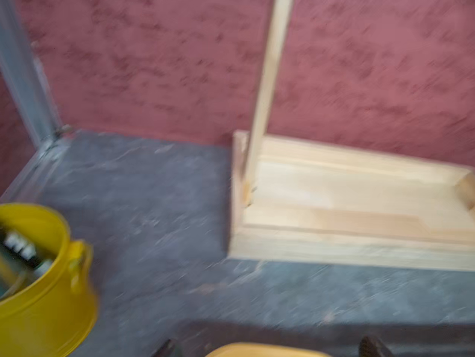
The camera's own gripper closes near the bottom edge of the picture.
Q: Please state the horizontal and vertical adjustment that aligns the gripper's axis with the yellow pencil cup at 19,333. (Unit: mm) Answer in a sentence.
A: It's 197 millimeters left and 84 millimeters down in the gripper's frame.
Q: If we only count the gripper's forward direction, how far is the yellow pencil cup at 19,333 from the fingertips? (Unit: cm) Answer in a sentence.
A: Along where the gripper points, the separation between its tips and the yellow pencil cup at 19,333 is 7.2 centimeters.
